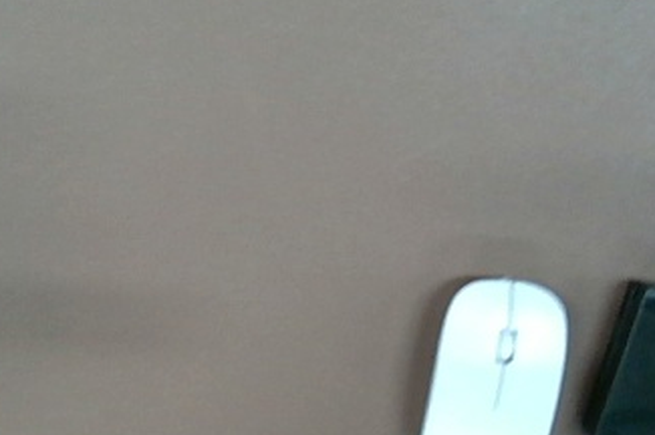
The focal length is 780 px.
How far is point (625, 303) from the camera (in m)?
0.355
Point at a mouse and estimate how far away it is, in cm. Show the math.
Position in the image: (492, 387)
Edges: (431, 379), (556, 403)
Apparent span = √((556 − 431)² + (403 − 379)²) = 127 px
True span ≈ 5.8 cm
Depth = focal length × true span / apparent span = 780 × 5.8 / 127 = 35.6 cm
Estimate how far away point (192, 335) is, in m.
0.368
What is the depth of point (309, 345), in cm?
36.9
